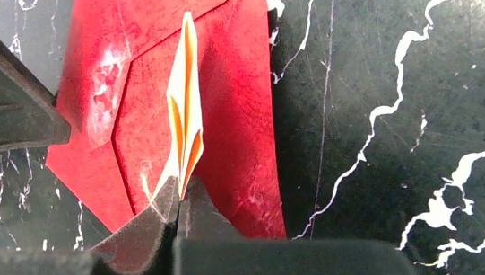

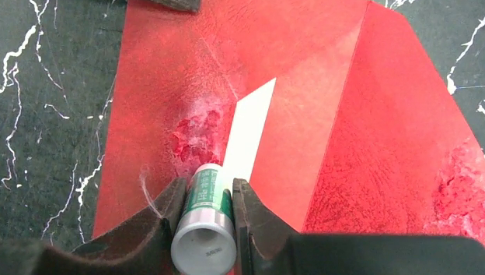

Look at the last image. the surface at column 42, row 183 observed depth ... 17 centimetres
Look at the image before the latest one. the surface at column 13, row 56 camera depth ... 22 centimetres
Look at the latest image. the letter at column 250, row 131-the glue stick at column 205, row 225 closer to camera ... The glue stick
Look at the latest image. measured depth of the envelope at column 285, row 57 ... 16 centimetres
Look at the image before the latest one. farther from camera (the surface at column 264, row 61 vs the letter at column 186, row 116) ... The surface at column 264, row 61
